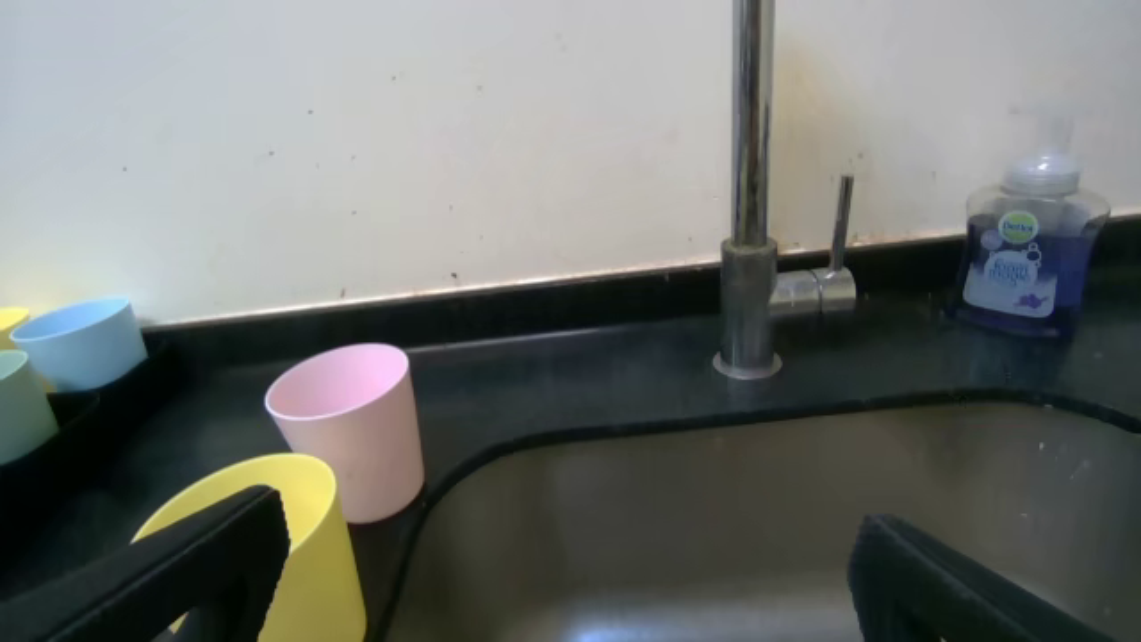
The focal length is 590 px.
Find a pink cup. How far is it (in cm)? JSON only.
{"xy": [350, 416], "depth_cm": 28.8}
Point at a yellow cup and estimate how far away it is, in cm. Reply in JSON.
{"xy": [318, 603], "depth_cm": 22.3}
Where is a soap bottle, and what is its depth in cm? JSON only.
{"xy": [1036, 216], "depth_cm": 38.5}
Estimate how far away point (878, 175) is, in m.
0.456
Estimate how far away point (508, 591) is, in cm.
31.2
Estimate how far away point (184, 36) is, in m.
0.418
